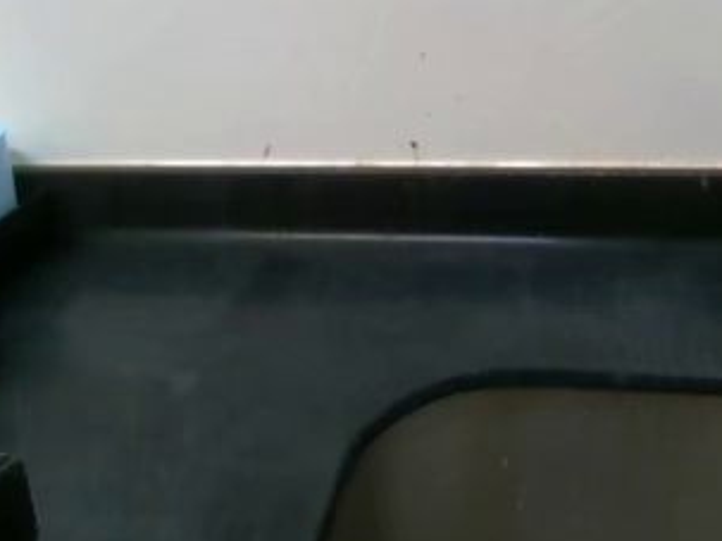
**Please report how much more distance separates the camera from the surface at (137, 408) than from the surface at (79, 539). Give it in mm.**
67mm

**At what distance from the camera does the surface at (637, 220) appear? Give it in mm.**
475mm

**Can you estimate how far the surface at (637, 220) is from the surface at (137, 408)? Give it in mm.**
309mm

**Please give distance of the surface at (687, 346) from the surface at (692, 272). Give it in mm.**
75mm

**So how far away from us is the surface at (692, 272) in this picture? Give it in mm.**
444mm

